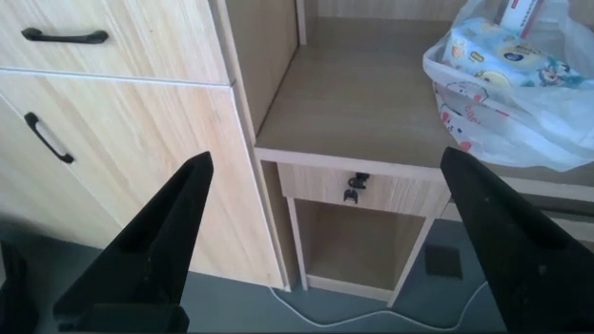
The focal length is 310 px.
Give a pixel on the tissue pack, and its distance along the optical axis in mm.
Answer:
[497,53], 392 mm

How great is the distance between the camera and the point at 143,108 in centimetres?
44.6

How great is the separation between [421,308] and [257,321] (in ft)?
1.520

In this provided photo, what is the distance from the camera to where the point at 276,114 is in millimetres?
501

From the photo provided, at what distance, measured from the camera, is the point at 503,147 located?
1.196ft

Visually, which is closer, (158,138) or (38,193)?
(158,138)

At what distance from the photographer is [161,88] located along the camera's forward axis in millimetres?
408

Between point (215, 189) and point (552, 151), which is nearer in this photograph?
point (552, 151)

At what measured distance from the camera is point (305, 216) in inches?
27.83

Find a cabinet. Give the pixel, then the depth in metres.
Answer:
[115, 139], 0.524 metres

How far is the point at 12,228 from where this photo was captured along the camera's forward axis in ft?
3.539

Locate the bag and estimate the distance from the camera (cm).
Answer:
[510, 116], 35.6 cm

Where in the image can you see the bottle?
[522, 10]

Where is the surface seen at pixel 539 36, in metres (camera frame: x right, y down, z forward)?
(0.380, -0.204, 0.494)

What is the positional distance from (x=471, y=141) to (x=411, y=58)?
235mm

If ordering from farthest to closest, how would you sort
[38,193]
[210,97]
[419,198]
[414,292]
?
[414,292]
[38,193]
[419,198]
[210,97]

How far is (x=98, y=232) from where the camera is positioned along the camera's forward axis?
889 mm

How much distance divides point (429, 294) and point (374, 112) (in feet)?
2.178

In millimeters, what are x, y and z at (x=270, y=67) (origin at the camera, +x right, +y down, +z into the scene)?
(-39, -154, 488)

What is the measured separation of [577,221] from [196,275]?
2.952 ft

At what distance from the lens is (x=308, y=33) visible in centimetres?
63.1
